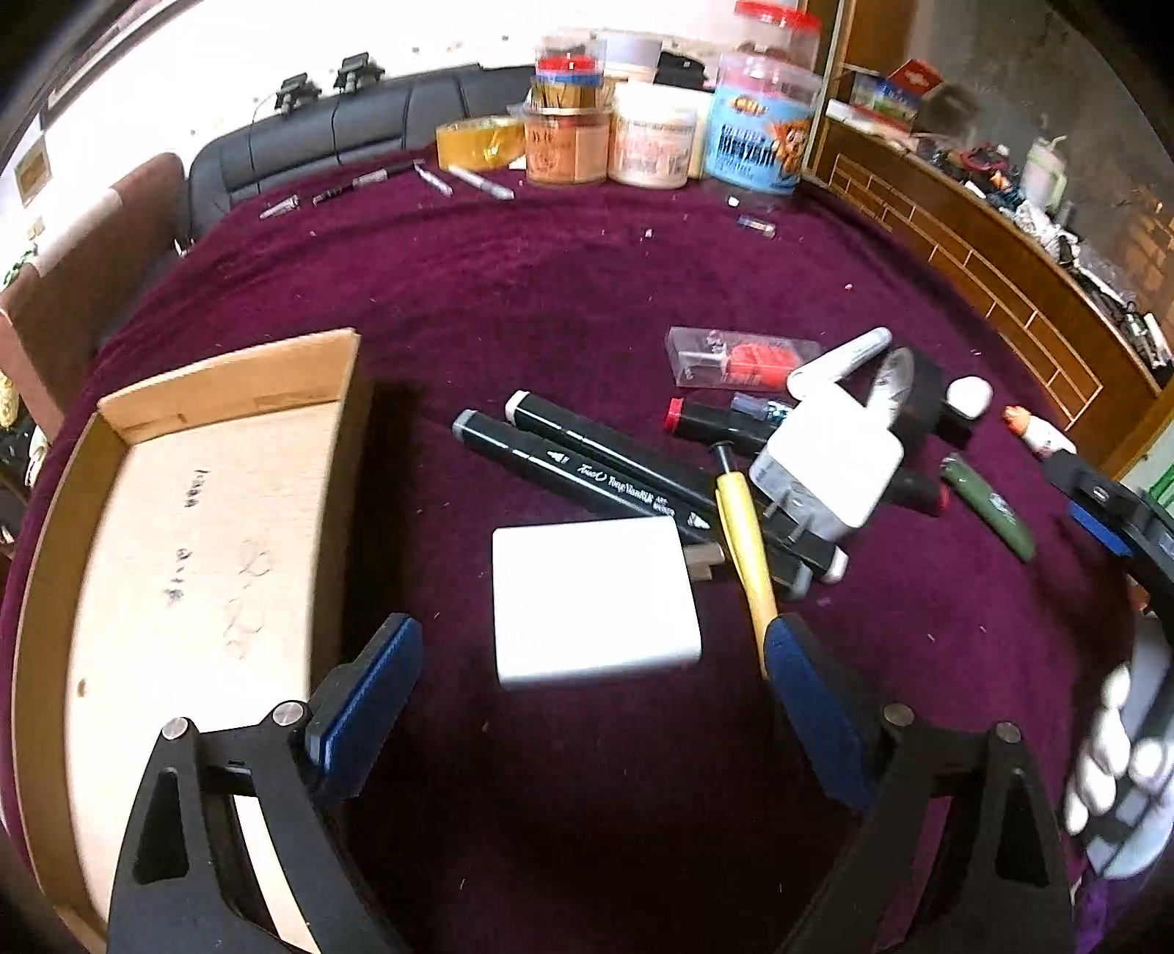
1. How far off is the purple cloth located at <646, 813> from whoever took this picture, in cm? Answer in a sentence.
The distance between the lens and the purple cloth located at <646, 813> is 10.9 centimetres.
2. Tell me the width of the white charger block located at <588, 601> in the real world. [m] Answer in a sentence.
To grasp the white charger block located at <588, 601>, the gripper must open about 0.054 metres.
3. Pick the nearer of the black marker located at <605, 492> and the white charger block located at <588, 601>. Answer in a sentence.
Between the black marker located at <605, 492> and the white charger block located at <588, 601>, the one closer to the camera is the white charger block.
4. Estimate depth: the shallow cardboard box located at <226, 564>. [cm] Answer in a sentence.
From the viewpoint of this photo, the shallow cardboard box located at <226, 564> is 13.5 centimetres away.
